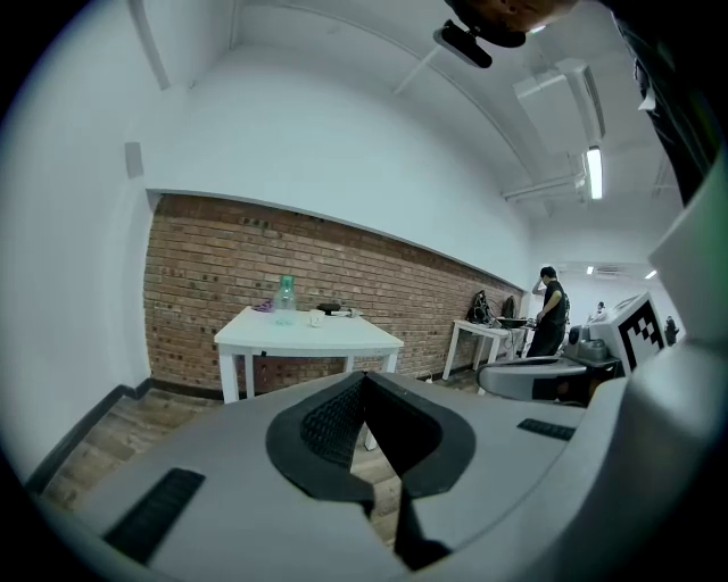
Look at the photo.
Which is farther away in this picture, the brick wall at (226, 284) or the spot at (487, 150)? spot at (487, 150)
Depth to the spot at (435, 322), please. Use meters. 1.758
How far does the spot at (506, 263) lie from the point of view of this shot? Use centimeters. 223.7
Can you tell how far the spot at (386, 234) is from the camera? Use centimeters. 129.4
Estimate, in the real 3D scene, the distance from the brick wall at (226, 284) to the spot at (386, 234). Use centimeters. 118.3
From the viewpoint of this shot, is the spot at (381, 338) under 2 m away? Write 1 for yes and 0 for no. 1
